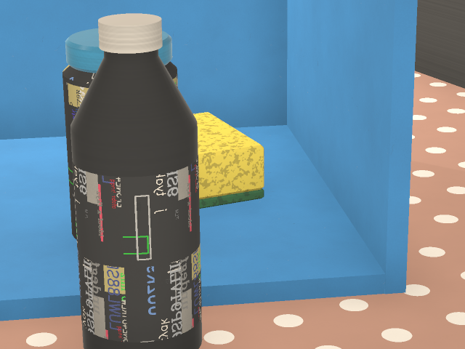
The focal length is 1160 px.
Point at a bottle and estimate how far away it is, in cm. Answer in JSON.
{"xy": [136, 197], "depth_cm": 54.5}
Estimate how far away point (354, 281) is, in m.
0.65
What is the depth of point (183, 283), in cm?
57.0
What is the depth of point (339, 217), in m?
0.73
